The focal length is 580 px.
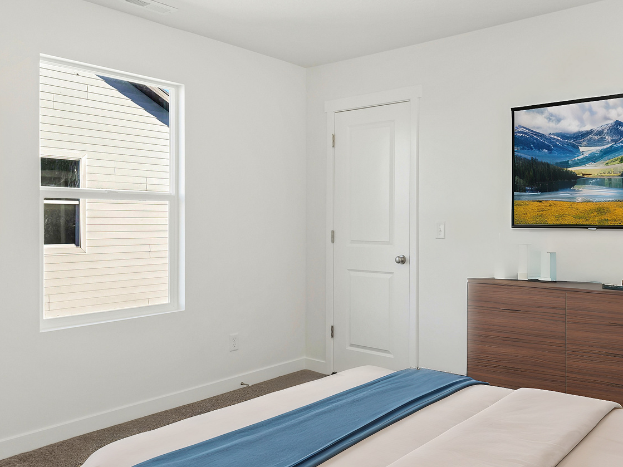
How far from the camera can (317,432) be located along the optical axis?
1.90m

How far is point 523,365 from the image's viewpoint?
3.39 metres

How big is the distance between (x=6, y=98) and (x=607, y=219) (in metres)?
3.55

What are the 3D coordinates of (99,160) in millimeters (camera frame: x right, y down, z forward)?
(-1348, -473, 3837)

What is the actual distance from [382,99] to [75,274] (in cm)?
254

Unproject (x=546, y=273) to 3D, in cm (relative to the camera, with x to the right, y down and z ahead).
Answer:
(147, 25, 351)

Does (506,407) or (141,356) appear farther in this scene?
(141,356)

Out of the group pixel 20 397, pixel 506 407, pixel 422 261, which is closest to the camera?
pixel 506 407

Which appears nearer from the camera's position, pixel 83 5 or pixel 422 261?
pixel 83 5

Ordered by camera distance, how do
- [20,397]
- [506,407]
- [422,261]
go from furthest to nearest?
[422,261] → [20,397] → [506,407]

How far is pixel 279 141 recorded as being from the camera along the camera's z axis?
15.9 feet

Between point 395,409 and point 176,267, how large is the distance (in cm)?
250

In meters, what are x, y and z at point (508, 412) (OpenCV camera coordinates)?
(0.69, 0.62, 1.97)

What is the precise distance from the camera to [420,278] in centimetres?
434

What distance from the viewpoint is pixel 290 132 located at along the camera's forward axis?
4943 millimetres

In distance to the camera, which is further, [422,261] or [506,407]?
[422,261]

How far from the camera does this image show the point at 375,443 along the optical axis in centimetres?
181

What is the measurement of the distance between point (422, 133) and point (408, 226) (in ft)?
2.34

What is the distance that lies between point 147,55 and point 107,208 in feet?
3.48

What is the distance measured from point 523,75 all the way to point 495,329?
5.58 ft

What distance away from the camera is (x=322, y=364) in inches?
196

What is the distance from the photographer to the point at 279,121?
15.9 ft

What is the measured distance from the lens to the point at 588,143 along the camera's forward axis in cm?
347
